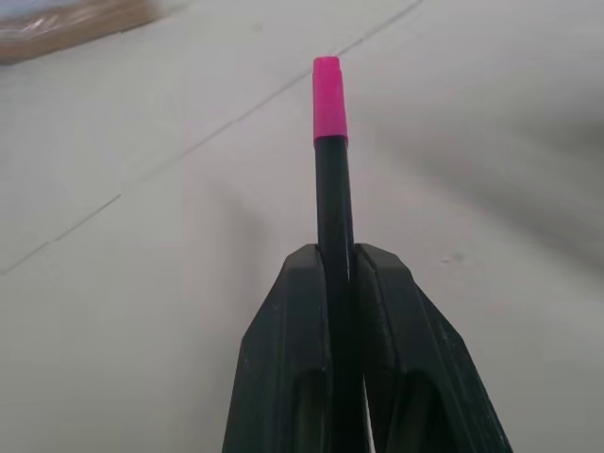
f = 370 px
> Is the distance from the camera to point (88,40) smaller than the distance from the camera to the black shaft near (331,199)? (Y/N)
N
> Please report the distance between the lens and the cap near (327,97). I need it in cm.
It's 11.5 centimetres away.
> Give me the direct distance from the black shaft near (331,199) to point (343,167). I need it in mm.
Around 11 millimetres.
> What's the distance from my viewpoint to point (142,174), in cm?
Its depth is about 25.0 centimetres.
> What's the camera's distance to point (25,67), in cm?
Estimated at 39.9 centimetres.
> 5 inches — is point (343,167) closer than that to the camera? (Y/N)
Y
